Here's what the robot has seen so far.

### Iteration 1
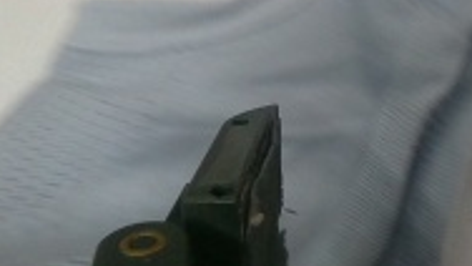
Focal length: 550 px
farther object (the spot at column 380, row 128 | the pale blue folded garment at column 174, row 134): the pale blue folded garment at column 174, row 134
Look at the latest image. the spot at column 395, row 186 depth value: 13.7 cm

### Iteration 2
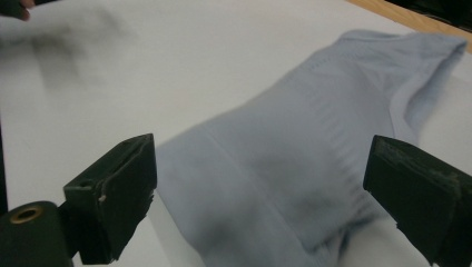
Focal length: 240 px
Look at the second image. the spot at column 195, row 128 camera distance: 20.5 cm
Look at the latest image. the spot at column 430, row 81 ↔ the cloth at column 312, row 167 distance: 18.6 cm
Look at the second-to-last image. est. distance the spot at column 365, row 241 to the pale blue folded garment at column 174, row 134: 6.4 cm
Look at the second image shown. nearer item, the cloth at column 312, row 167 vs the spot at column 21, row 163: the cloth at column 312, row 167
